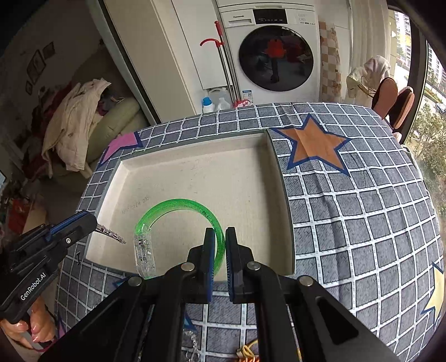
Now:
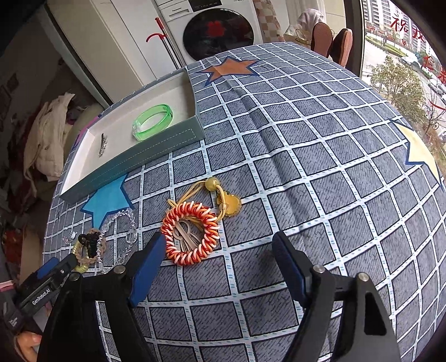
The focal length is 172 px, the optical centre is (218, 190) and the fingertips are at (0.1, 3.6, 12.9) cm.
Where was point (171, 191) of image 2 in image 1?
[242, 330]
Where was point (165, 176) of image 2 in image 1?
[237, 312]
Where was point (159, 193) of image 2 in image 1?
[228, 328]
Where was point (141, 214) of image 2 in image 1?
[205, 339]
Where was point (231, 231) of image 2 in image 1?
out of view
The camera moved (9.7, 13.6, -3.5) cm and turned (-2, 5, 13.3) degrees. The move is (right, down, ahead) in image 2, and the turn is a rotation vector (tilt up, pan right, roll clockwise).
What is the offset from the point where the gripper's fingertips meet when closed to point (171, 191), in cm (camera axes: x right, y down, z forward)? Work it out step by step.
Match in image 1: (242, 330)
Lens distortion: too large to triangulate
Estimated depth ≈ 17.9 cm
Right of the camera = (x - centre x) * depth / focal length = (171 - 218) * 17.9 / 172 = -4.9 cm
Down from the camera = (y - centre y) * depth / focal length = (191 - 190) * 17.9 / 172 = 0.1 cm
Offset = (right, down, depth) - fingertips = (-4.9, 0.1, 17.9) - (0.1, 3.6, 12.9) = (-5.0, -3.5, 5.0) cm
Would the fingertips close on that exact spot? no
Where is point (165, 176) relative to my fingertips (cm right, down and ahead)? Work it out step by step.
Match in image 1: (237, 312)
Lens distortion: too large to triangulate
Estimated depth ≈ 19.2 cm
Right of the camera = (x - centre x) * depth / focal length = (165 - 218) * 19.2 / 172 = -5.9 cm
Down from the camera = (y - centre y) * depth / focal length = (176 - 190) * 19.2 / 172 = -1.6 cm
Offset = (right, down, depth) - fingertips = (-5.9, -1.6, 19.2) - (0.1, 3.6, 12.9) = (-6.0, -5.2, 6.3) cm
Would the fingertips close on that exact spot? no
